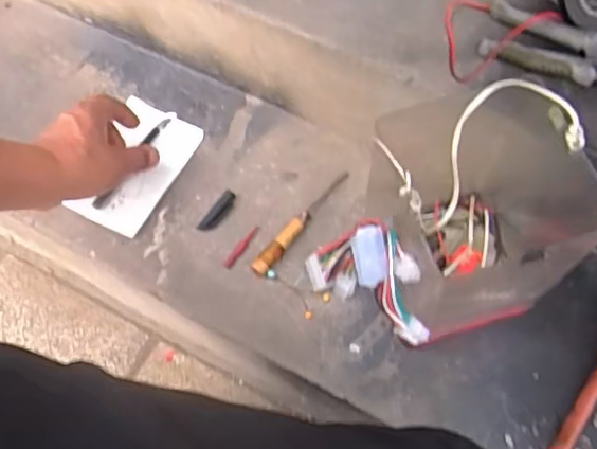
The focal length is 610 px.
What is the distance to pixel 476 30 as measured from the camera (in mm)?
558

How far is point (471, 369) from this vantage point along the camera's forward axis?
0.573 metres

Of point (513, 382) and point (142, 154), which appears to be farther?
point (142, 154)

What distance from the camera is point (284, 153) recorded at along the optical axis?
66.9cm

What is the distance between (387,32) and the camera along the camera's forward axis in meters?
0.561

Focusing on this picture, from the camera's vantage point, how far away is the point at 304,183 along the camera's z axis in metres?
0.653

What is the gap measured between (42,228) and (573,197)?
531 millimetres

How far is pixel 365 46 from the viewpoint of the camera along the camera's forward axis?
554mm

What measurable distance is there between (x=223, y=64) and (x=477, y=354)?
1.348ft

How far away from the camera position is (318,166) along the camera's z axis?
26.01 inches

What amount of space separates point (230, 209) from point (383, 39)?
23.1cm

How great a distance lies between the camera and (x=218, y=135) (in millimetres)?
684

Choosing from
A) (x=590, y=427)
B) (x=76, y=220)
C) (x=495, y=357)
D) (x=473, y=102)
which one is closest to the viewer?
(x=473, y=102)

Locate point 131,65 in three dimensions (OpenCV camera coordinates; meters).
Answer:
(-0.199, -0.190, 0.725)

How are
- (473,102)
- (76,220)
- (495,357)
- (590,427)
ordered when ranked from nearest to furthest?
(473,102)
(590,427)
(495,357)
(76,220)

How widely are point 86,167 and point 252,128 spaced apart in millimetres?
216

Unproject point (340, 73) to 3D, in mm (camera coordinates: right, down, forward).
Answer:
(40, -144, 580)

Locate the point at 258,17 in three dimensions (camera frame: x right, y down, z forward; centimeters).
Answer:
(-3.8, -20.0, 58.7)

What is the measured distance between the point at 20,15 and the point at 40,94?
5.41 inches

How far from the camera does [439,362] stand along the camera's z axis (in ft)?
1.898

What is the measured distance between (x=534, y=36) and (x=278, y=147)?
10.93 inches

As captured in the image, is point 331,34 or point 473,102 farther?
point 331,34
